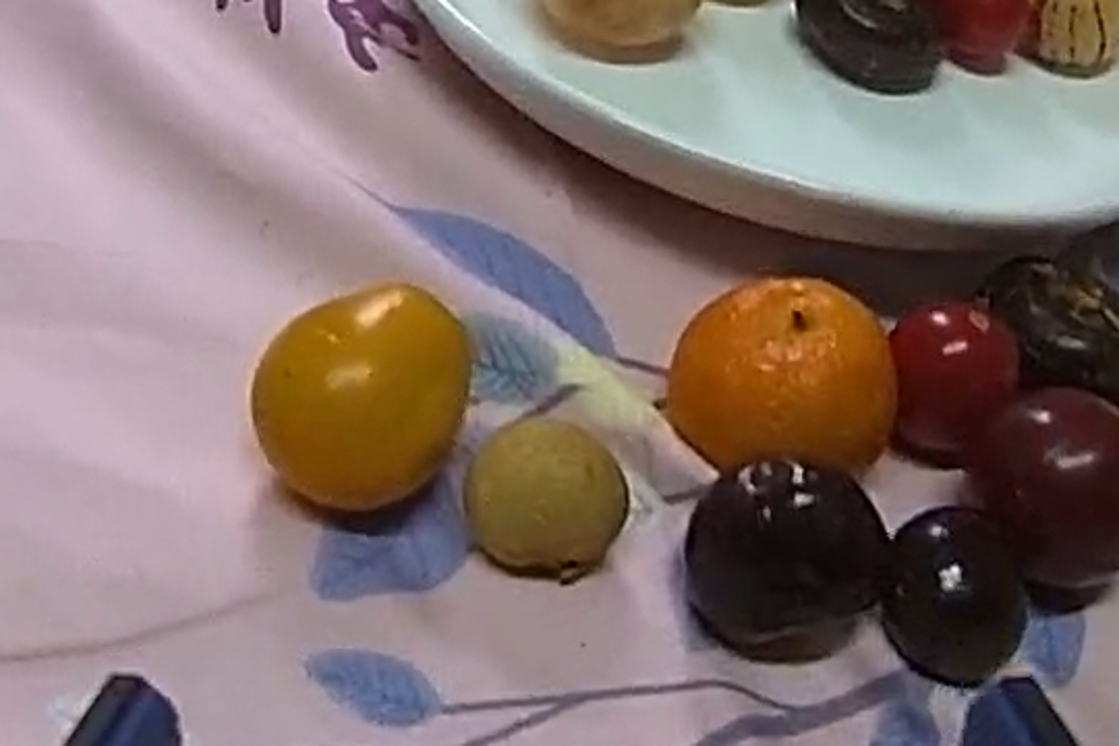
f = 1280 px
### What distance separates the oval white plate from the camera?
Around 33.8cm

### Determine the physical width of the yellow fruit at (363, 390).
Around 3.9cm

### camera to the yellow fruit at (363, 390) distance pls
Around 21.8cm

